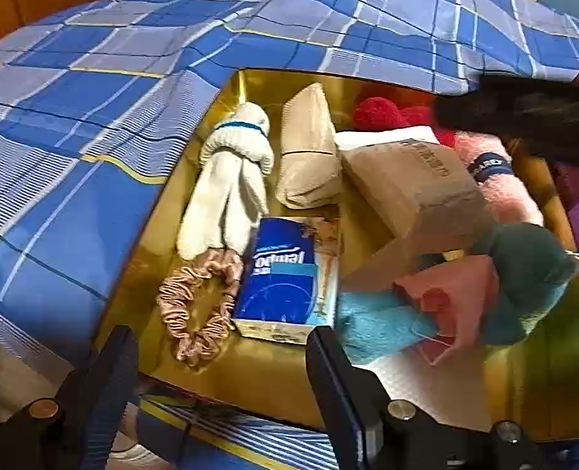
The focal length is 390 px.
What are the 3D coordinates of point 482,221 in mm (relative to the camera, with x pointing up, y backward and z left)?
(8, -225, -123)

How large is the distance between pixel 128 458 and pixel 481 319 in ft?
2.334

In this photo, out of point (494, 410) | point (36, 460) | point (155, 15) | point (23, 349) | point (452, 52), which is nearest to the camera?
point (36, 460)

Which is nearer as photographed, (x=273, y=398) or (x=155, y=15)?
(x=273, y=398)

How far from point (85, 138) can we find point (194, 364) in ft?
0.850

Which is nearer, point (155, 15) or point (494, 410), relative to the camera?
point (494, 410)

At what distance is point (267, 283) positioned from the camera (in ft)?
0.692

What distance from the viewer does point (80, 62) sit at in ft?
1.468

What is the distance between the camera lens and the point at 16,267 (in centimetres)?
23.8

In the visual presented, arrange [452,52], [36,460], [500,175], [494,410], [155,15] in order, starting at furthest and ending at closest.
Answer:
[155,15], [452,52], [500,175], [494,410], [36,460]

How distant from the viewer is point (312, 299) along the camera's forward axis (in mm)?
202

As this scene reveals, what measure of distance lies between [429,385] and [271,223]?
13.8cm

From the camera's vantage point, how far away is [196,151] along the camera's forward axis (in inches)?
10.44

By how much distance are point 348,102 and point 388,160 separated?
0.109 meters

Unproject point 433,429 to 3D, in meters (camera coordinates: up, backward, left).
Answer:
(-0.041, -0.073, -0.033)

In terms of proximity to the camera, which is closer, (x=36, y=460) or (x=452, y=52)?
(x=36, y=460)

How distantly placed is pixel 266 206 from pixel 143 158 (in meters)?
0.132

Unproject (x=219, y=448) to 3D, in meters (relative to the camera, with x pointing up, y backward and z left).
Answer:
(-0.120, -0.193, 0.035)

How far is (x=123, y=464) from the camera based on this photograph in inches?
24.74

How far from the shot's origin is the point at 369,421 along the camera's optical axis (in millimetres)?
77

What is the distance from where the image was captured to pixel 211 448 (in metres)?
0.194

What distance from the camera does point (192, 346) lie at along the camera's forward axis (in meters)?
0.197

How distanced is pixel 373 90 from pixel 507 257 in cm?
19.2
